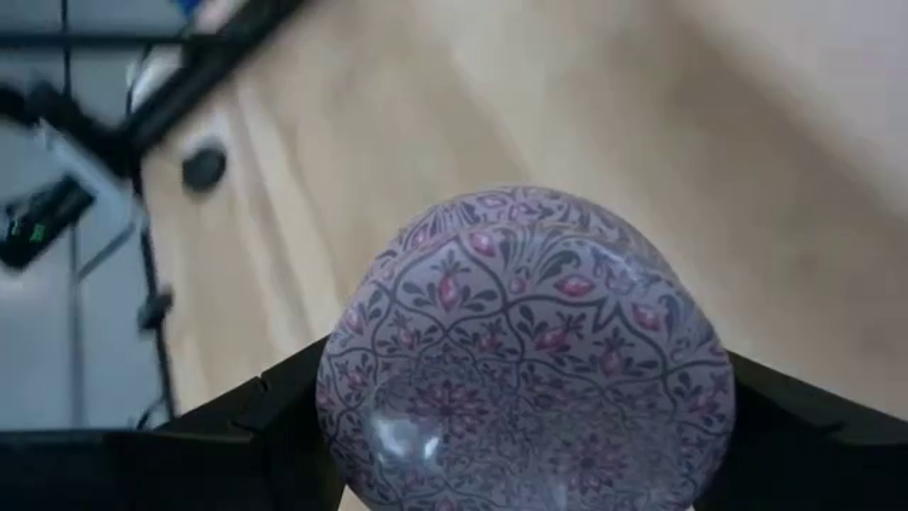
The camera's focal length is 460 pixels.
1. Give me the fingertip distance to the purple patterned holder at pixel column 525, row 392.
Roughly 43mm
